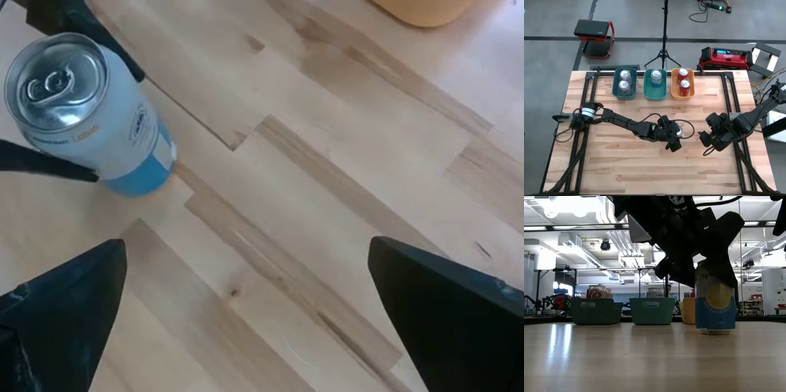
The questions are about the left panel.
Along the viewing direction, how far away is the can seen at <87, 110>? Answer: 180 mm
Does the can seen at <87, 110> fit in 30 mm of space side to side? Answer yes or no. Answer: no
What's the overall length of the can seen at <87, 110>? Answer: 124 mm
